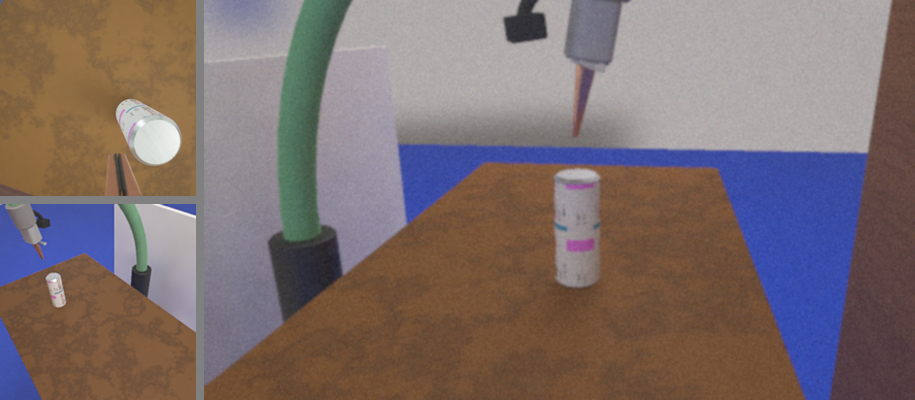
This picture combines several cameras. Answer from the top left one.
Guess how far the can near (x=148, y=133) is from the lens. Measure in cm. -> Somewhere near 15.1 centimeters.
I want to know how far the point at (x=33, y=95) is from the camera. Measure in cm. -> That's 28.3 centimeters.
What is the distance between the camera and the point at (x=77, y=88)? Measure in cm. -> 28.1 centimeters.
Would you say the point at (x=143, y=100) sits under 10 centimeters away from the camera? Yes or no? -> no
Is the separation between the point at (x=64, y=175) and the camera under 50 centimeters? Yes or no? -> yes
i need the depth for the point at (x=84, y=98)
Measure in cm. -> The camera is 28.3 centimeters from the point at (x=84, y=98).
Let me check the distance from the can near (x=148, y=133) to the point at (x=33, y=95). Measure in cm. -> 21.3 centimeters or so.
